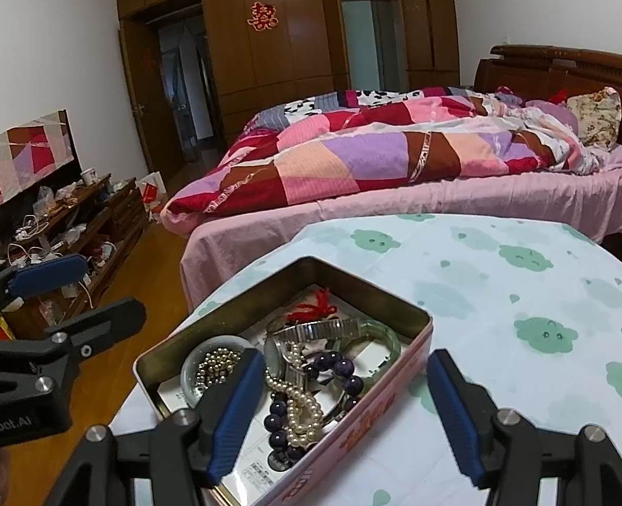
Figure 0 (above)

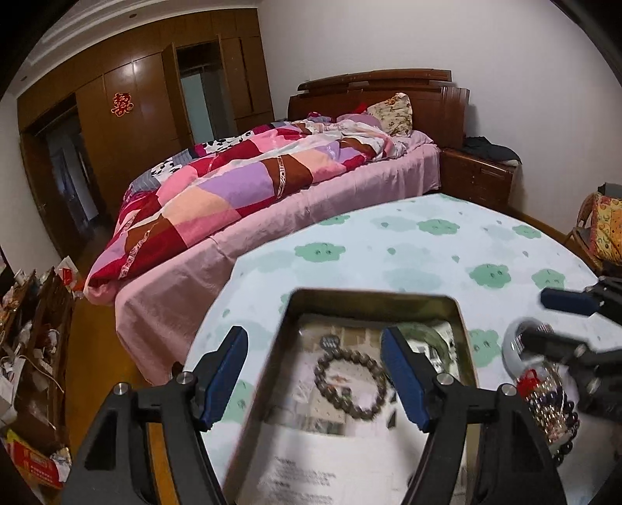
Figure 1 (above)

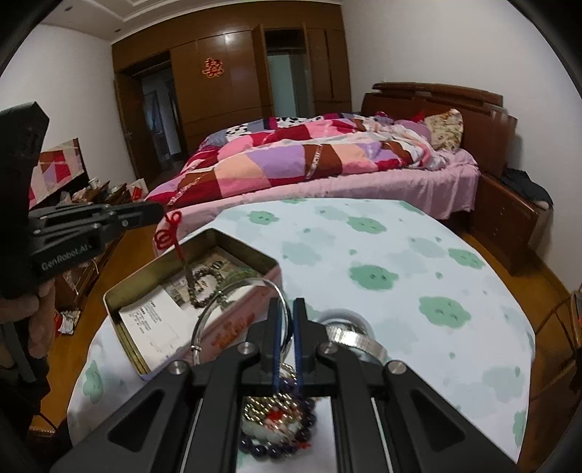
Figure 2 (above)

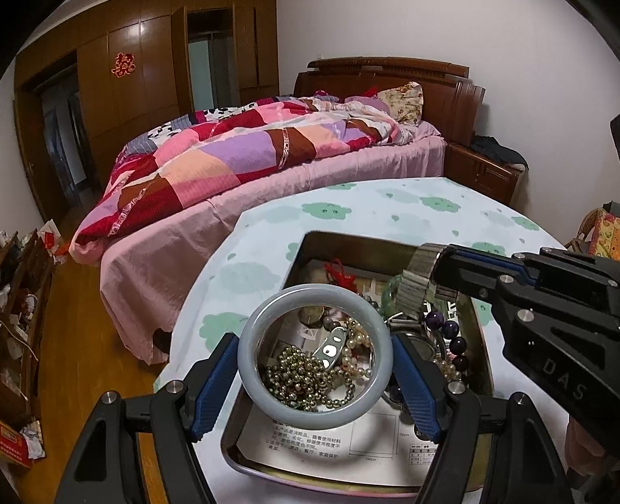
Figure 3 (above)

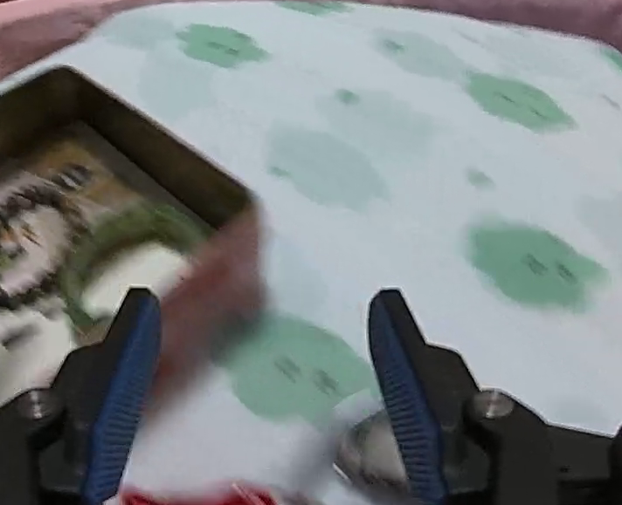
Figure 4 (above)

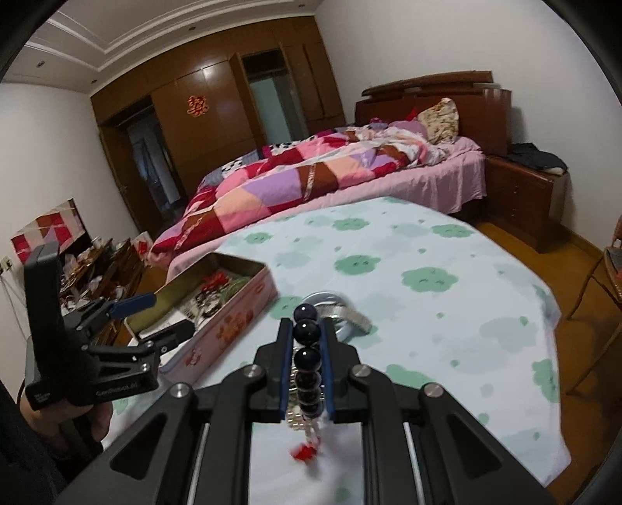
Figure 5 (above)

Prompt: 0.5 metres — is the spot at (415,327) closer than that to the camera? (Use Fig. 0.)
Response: Yes.

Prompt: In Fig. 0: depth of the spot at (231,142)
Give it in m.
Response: 3.20

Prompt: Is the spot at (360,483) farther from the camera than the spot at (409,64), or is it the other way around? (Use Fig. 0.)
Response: spot at (409,64)

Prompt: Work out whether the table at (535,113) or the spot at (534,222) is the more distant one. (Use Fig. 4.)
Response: table at (535,113)

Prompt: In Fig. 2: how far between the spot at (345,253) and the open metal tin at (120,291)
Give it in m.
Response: 0.33

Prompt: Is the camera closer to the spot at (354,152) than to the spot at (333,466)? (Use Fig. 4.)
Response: No.

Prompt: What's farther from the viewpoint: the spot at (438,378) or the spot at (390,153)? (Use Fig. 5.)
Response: spot at (390,153)

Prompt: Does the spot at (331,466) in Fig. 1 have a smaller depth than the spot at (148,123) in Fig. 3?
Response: Yes.

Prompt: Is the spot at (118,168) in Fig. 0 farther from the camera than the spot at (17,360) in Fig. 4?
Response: Yes.

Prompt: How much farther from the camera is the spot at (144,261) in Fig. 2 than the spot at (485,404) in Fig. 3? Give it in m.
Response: 1.36

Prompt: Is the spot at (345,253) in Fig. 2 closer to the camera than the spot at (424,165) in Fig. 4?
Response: No.

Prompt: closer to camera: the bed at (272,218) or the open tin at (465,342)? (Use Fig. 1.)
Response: open tin

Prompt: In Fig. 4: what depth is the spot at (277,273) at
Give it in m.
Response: 0.23

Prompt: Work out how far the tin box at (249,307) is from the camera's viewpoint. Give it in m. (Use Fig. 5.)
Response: 0.30

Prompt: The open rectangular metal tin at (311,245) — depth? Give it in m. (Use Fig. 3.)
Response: 0.24

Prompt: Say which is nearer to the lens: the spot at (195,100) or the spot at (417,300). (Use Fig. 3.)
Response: spot at (417,300)

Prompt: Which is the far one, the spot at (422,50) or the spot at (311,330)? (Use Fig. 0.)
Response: spot at (422,50)

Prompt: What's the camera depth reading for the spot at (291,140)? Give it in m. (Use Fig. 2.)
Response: 1.10

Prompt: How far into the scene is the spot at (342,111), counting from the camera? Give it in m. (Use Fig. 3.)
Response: 1.36

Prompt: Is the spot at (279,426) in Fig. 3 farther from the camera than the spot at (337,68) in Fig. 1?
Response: No.

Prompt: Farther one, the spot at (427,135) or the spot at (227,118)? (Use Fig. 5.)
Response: spot at (227,118)

